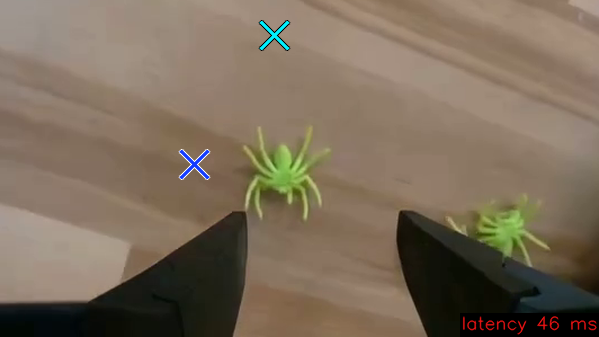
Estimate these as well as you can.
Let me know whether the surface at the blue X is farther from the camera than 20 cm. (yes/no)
No.

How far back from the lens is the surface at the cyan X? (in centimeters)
11.8

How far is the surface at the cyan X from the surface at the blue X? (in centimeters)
5.3

